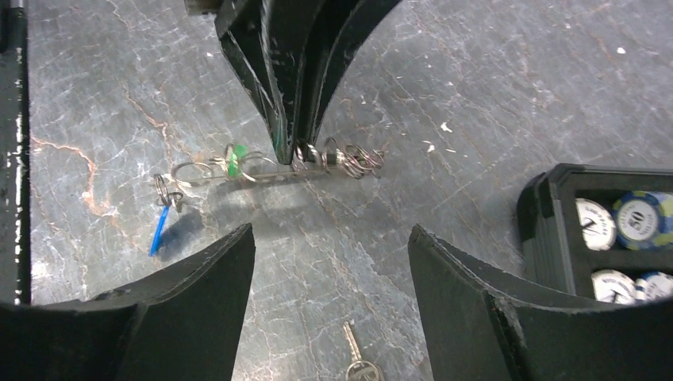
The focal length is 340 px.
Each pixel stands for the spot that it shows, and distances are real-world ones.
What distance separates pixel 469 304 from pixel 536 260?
19.2 centimetres

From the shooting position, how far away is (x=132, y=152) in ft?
0.94

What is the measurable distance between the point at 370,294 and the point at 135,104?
25.9 centimetres

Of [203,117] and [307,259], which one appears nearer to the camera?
[307,259]

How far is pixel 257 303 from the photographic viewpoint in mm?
255

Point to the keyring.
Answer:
(262, 168)

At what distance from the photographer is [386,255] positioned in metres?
0.27

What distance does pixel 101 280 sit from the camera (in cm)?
25.7

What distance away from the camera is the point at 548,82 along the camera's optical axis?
12.62 inches

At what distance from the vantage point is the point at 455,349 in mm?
92

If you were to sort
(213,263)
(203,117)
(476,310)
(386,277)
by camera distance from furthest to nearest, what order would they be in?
(203,117), (386,277), (213,263), (476,310)

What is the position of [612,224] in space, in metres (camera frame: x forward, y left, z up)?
(0.241, -0.197, -0.023)

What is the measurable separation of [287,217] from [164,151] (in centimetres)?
12.0

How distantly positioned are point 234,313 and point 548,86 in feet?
1.12

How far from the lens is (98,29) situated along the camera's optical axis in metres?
0.32

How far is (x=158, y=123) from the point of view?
0.30 meters

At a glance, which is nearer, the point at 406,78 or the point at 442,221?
the point at 442,221

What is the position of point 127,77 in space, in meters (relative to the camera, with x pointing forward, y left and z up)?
(0.309, 0.189, 0.104)
